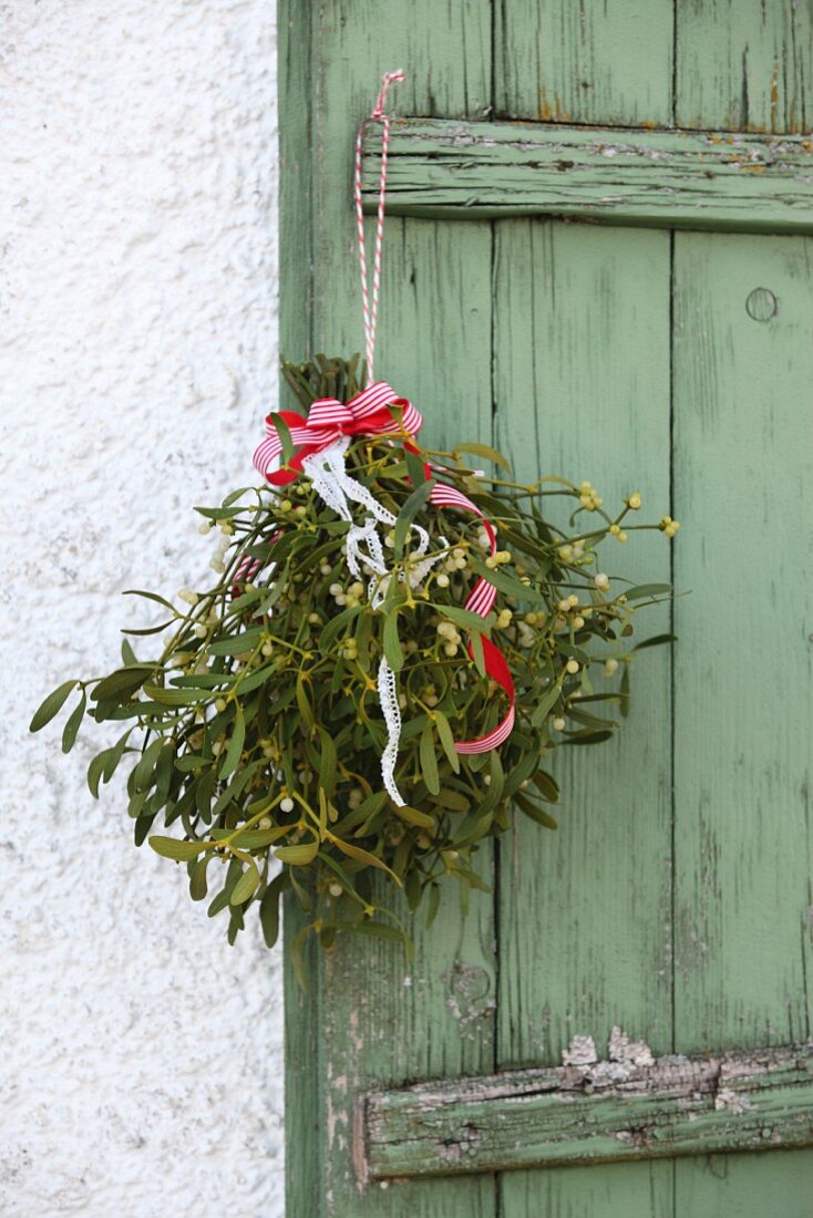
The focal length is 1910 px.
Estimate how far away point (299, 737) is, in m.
1.196
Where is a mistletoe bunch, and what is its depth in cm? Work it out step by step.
Position in the image: (310, 684)
Opposite edges: (134, 831), (636, 504)
Size in the image = √((636 - 134)² + (831 - 504)²) = 599 px
Real size ≈ 37.5 cm
Depth = focal length · real size / size in the image = 1910 · 37.5 / 599 = 119.6 cm
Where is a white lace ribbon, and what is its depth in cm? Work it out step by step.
Position in the image: (372, 560)
Opposite edges: (342, 436), (404, 802)
Size in the image = √((404 - 342)² + (802 - 436)²) = 371 px
Real size ≈ 22.8 cm
Depth = focal length · real size / size in the image = 1910 · 22.8 / 371 = 117.4 cm
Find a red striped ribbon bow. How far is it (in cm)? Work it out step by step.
Position in the image: (443, 495)
Opposite edges: (318, 400), (512, 725)
Size in the image = √((512 - 318)² + (725 - 400)²) = 378 px
Real size ≈ 23.9 cm
Depth = focal length · real size / size in the image = 1910 · 23.9 / 378 = 120.8 cm
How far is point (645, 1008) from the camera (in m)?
1.374
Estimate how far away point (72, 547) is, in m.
1.348
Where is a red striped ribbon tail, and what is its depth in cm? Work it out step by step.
Position in the image: (483, 609)
Opposite edges: (461, 492), (497, 745)
Size in the image = √((497 - 461)² + (745 - 492)²) = 256 px
Real size ≈ 15.7 cm
Depth = focal length · real size / size in the image = 1910 · 15.7 / 256 = 117.1 cm
